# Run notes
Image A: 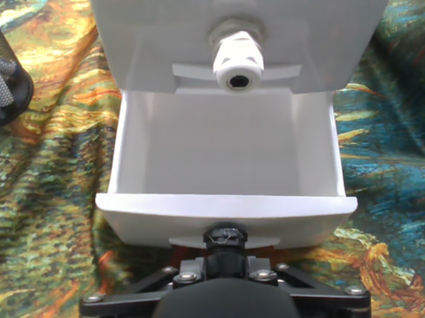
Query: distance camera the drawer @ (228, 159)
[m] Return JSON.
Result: {"result_m": 0.357}
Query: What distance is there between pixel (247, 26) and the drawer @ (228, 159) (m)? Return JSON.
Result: {"result_m": 0.150}
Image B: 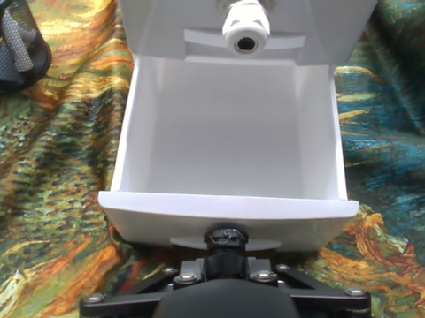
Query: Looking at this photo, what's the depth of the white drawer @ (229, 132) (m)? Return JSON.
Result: {"result_m": 0.373}
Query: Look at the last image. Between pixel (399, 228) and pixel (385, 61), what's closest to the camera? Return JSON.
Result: {"result": "pixel (399, 228)"}
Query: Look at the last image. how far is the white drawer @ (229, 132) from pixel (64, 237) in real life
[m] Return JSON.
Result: {"result_m": 0.165}
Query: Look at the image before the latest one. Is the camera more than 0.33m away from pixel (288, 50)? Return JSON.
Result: {"result": false}
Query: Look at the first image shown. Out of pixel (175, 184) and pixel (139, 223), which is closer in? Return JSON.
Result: {"result": "pixel (139, 223)"}
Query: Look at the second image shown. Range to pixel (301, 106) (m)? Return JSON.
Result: {"result_m": 0.376}
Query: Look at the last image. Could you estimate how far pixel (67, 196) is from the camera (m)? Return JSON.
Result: {"result_m": 0.334}
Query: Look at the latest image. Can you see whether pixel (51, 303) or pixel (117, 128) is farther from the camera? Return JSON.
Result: {"result": "pixel (117, 128)"}
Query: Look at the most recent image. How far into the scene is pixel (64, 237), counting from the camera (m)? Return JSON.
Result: {"result_m": 0.319}
